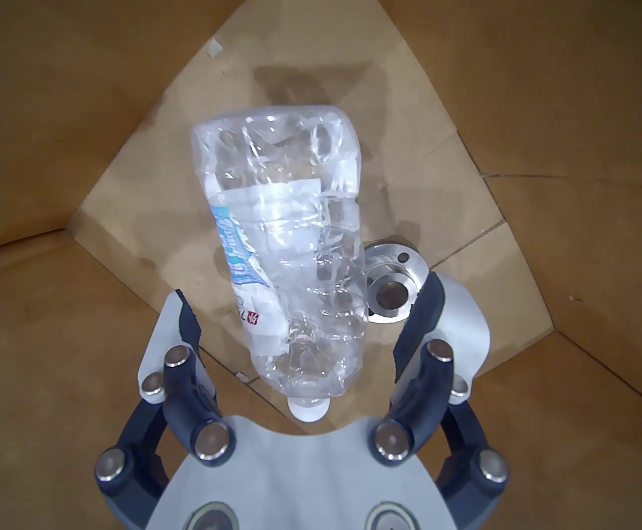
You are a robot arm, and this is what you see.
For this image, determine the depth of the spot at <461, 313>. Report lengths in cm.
8.7cm

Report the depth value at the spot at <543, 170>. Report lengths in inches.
3.6in

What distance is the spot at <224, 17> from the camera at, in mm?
107mm

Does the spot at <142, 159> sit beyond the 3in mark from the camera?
yes

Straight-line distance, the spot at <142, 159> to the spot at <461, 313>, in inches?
7.1in

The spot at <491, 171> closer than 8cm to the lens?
no

